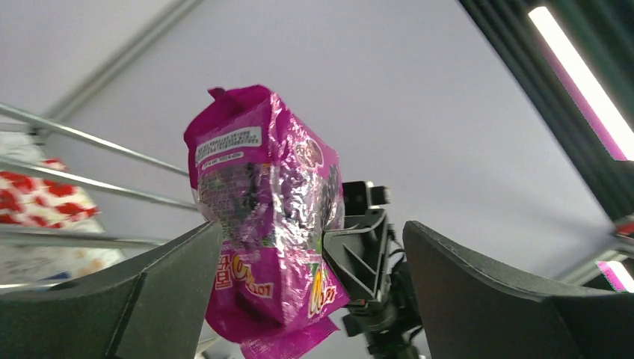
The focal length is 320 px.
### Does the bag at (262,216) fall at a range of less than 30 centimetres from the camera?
Yes.

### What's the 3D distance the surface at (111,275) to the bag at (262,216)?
It's about 10.3 centimetres.

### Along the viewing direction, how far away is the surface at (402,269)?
It's roughly 37.5 centimetres from the lens.

